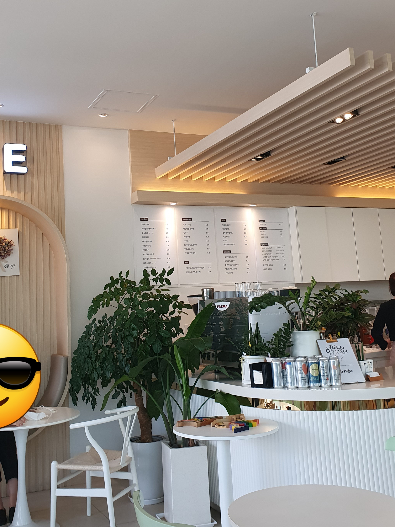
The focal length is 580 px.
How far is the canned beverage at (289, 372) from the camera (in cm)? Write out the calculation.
Opposite edges: (288, 356), (290, 387)
Actual size: about 18.1 cm
Size in pixels = sqrt((290 - 288)^2 + (387 - 356)^2) = 31 px
Depth = focal length * actual size / size in pixels = 580 * 18.1 / 31 = 338.6 cm
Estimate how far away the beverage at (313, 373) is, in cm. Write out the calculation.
Opposite edges: (312, 356), (315, 388)
Actual size: about 18.7 cm
Size in pixels = sqrt((315 - 312)^2 + (388 - 356)^2) = 32 px
Depth = focal length * actual size / size in pixels = 580 * 18.7 / 32 = 338.9 cm
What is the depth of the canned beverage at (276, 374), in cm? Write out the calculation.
Opposite edges: (274, 357), (279, 387)
Actual size: about 18.1 cm
Size in pixels = sqrt((279 - 274)^2 + (387 - 357)^2) = 30 px
Depth = focal length * actual size / size in pixels = 580 * 18.1 / 30 = 349.9 cm
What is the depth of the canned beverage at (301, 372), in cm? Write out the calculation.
Opposite edges: (301, 357), (303, 388)
Actual size: about 18.5 cm
Size in pixels = sqrt((303 - 301)^2 + (388 - 357)^2) = 31 px
Depth = focal length * actual size / size in pixels = 580 * 18.5 / 31 = 346.1 cm
